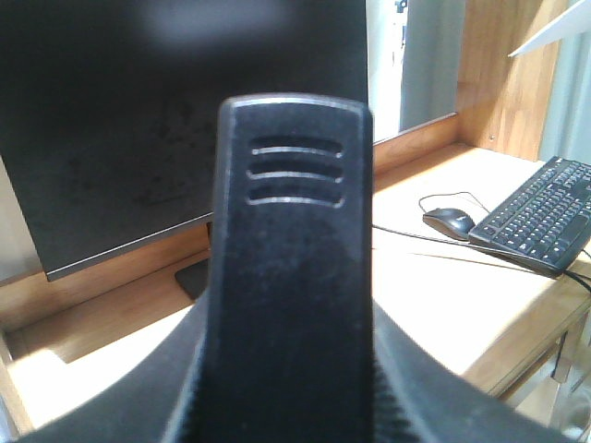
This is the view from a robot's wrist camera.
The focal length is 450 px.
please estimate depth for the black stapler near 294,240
8.8 cm
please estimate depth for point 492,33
106.6 cm
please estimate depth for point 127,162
55.1 cm
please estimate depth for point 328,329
8.0 cm
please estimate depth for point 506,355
57.8 cm
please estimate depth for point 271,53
62.8 cm
